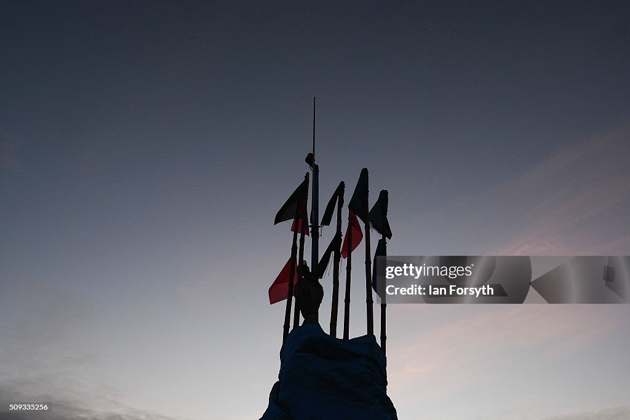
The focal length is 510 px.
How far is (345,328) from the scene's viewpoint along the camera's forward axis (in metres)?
11.3

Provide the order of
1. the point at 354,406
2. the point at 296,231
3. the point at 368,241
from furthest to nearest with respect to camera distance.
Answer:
1. the point at 296,231
2. the point at 368,241
3. the point at 354,406

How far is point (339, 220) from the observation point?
1303 centimetres

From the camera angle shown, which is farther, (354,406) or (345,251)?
(345,251)

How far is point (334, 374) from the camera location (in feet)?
27.4

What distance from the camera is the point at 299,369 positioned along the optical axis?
27.7 feet

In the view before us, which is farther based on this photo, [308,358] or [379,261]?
[379,261]

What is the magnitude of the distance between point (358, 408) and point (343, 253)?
6907 millimetres

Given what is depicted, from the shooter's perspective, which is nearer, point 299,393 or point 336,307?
point 299,393

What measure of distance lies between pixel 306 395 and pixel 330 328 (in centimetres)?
331

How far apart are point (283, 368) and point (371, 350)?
1.57 metres

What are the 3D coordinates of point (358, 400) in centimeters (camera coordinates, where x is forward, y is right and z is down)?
(818, 71, 307)

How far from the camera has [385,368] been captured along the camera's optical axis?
30.3 ft

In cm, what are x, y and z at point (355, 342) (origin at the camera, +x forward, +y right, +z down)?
(891, 71, 233)

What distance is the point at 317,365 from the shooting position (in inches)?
333

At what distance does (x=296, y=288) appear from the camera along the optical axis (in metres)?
11.9

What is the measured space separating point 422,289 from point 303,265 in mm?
3587

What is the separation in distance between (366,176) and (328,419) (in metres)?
6.79

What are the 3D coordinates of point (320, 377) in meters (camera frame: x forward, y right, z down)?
(8.33, 0.10, 2.76)

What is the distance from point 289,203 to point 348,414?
7.56 m

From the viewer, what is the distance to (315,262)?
12.9 m

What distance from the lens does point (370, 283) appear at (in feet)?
36.4

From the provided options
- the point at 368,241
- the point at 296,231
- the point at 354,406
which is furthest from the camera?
the point at 296,231
